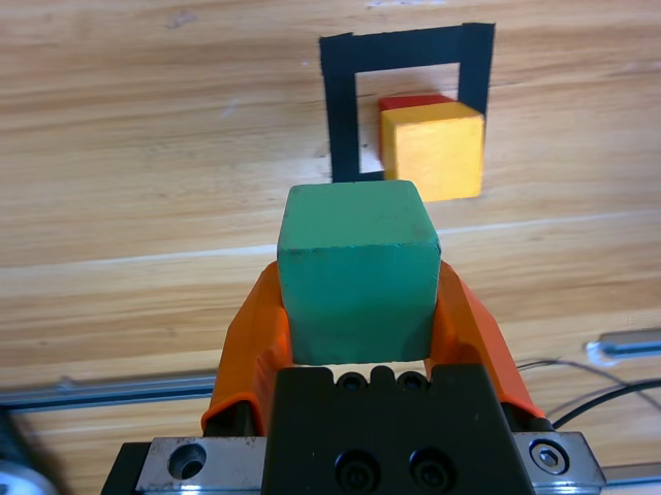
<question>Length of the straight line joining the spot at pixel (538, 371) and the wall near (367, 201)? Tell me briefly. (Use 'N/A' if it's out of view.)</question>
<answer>N/A</answer>
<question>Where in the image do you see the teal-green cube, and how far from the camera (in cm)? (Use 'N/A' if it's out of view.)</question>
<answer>(356, 270), 10.7 centimetres</answer>
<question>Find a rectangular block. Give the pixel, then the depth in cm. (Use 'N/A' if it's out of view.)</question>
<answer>(434, 155), 18.7 centimetres</answer>
